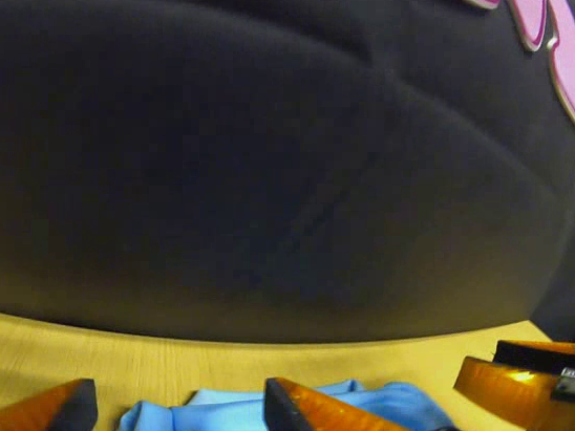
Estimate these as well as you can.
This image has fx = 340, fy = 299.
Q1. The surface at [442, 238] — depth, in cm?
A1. about 25 cm

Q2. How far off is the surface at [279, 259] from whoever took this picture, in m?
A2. about 0.22 m

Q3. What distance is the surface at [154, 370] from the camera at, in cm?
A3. about 23 cm

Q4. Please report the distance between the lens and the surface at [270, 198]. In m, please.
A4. about 0.18 m

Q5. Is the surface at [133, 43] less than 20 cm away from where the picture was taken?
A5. yes

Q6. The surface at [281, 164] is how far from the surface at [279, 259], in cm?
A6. about 8 cm

